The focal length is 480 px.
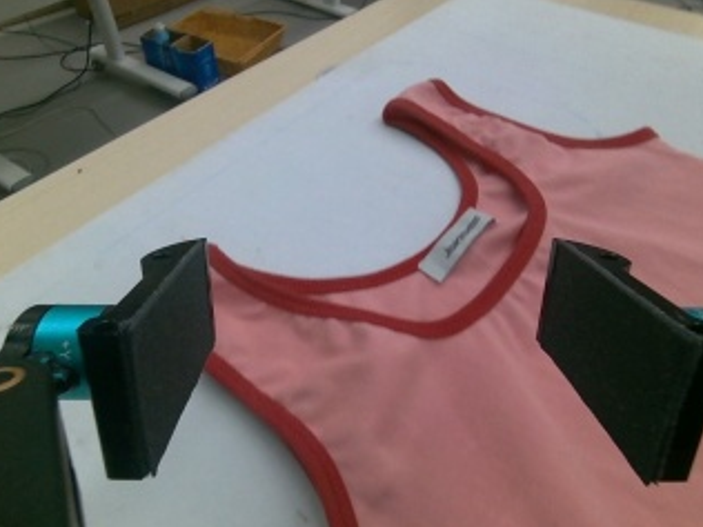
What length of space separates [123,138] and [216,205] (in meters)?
0.13

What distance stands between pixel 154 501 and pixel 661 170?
327mm

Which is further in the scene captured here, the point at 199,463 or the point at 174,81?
the point at 174,81

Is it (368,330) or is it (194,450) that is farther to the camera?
(368,330)

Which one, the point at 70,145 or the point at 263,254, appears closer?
the point at 263,254

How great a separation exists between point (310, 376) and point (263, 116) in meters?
0.21

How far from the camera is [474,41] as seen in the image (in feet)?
1.42

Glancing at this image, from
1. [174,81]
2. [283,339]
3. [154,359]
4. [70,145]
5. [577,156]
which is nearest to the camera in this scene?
[154,359]

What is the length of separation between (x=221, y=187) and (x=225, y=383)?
136 millimetres

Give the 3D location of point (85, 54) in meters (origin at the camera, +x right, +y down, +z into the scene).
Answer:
(-0.967, -0.761, 1.711)

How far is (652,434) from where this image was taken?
2.95 inches

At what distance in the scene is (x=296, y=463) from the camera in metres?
0.18

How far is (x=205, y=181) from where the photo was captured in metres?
0.29

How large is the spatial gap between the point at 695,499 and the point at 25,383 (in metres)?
0.22

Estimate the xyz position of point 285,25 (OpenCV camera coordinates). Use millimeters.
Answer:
(-232, -836, 1684)

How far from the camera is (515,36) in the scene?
1.441ft

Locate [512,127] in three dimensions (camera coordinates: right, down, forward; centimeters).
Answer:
(10.5, -8.8, 31.8)

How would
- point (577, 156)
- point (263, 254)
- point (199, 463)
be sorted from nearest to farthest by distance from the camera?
point (199, 463) < point (263, 254) < point (577, 156)

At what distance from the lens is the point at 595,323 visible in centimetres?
9.0

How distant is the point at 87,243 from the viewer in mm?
257

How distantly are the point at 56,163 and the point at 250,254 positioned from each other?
4.347 ft

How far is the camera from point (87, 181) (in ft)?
1.05

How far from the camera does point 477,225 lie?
0.27m
